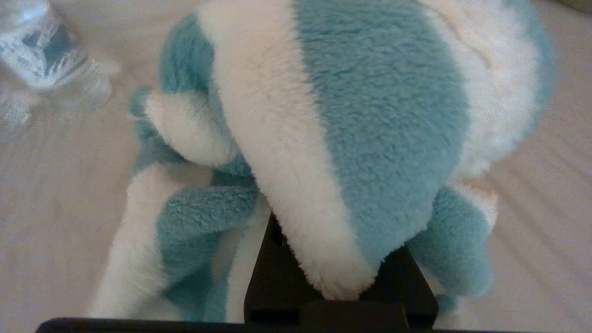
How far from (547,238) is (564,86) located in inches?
5.50

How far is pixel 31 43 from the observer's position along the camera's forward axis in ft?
0.874

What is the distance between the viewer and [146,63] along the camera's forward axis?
1.171 ft

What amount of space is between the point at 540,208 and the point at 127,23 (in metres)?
0.403

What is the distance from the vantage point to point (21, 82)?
26.6cm

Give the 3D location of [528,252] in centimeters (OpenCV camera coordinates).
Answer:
(12.6, 4.5, 16.2)

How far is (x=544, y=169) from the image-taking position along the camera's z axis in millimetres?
191

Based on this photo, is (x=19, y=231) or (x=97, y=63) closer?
(x=19, y=231)

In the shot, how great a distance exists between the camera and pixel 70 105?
305 mm

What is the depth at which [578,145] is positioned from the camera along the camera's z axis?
0.197 metres

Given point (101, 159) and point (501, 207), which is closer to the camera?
point (501, 207)

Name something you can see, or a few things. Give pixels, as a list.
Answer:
- teal-and-white cloth (360,139)

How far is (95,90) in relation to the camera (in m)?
0.339

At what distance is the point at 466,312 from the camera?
0.493ft

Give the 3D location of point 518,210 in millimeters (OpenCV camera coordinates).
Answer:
(132, 24, 178)

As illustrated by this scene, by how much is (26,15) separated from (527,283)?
1.396 ft

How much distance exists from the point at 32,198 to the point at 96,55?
16.8 cm

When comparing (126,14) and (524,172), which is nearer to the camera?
(524,172)
